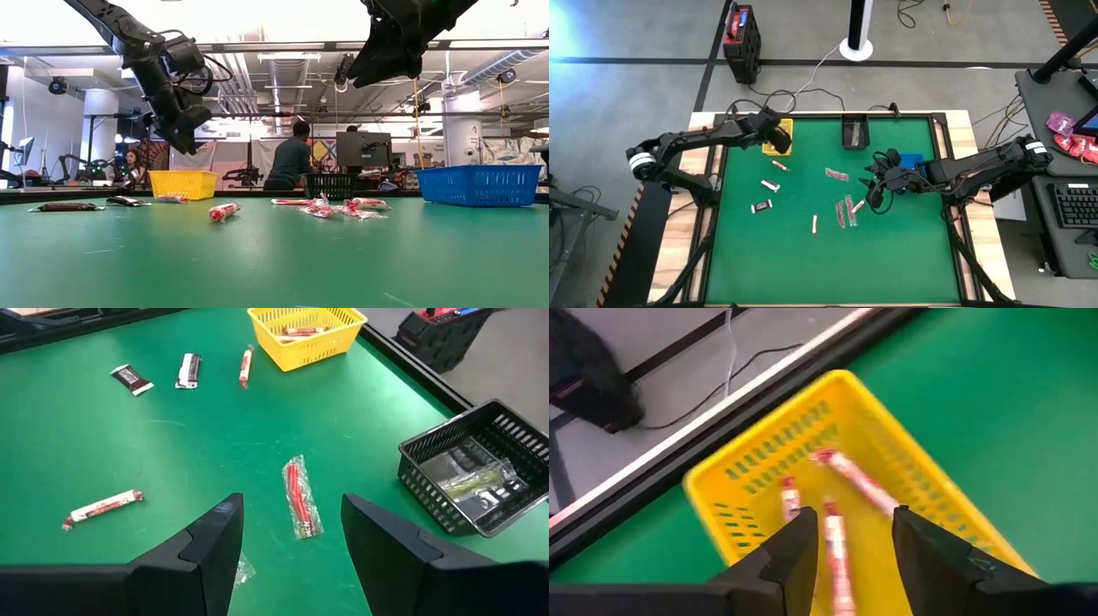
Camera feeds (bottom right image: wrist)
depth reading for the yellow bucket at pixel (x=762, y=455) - 18.8 cm
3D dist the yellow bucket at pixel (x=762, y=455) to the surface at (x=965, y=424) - 14.3 cm
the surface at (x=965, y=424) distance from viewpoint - 21.4 cm
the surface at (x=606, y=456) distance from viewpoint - 124.3 cm
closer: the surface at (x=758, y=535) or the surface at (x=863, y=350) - the surface at (x=758, y=535)
